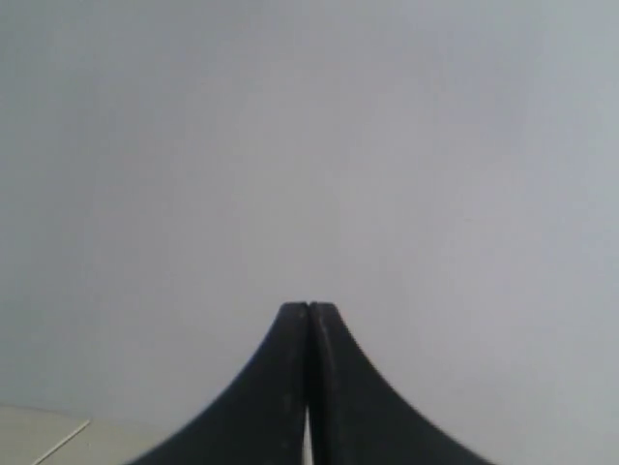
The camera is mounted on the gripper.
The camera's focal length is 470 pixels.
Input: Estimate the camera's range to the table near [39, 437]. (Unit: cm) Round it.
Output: The table near [39, 437] sits about 66 centimeters away.
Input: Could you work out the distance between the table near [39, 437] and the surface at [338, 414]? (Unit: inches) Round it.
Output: ~29 inches
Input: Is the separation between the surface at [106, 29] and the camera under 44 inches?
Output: Yes.
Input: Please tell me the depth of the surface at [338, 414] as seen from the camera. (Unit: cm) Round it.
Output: Roughly 7 centimeters.
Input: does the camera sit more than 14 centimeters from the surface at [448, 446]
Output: No.
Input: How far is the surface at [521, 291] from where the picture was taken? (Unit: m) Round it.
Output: About 0.65 meters.
